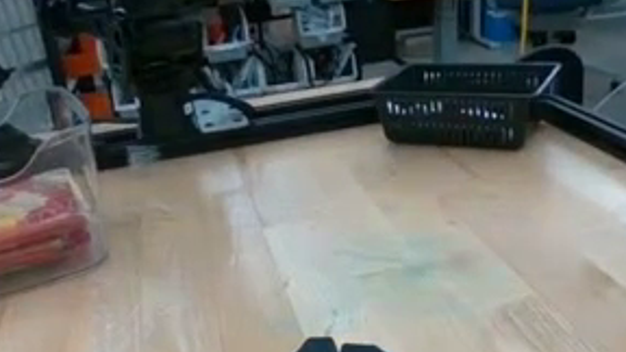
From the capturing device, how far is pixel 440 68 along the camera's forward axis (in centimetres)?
74.2

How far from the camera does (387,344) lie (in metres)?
0.384

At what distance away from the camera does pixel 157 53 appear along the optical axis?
0.684 metres

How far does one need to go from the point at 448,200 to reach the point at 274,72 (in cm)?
195.4

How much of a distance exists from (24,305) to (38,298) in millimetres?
11

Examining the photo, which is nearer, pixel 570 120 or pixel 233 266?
pixel 233 266

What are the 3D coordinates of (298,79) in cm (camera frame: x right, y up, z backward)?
(-5.3, 32.6, -244.5)

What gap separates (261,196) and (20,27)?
2349 mm

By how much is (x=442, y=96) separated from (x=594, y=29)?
4354 millimetres

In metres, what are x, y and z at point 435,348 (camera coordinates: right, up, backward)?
(0.066, -0.094, -0.376)

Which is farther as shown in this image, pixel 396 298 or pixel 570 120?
pixel 570 120

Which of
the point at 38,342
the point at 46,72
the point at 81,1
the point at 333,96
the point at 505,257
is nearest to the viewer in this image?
the point at 38,342

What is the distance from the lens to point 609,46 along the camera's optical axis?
4165 mm

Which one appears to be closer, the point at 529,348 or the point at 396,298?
the point at 529,348

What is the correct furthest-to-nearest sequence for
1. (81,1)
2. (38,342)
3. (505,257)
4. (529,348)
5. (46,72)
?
(46,72), (81,1), (505,257), (38,342), (529,348)

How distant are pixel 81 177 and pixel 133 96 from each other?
9.50 inches

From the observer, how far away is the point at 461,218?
1.716ft

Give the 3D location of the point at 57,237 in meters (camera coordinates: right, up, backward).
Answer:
(-0.184, -0.044, -0.490)

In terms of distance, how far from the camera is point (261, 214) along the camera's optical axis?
57.0 centimetres

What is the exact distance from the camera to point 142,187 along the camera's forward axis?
0.661 metres

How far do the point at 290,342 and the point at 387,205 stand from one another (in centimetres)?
19.6

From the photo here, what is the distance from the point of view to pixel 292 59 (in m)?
2.436

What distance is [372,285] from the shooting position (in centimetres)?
44.4
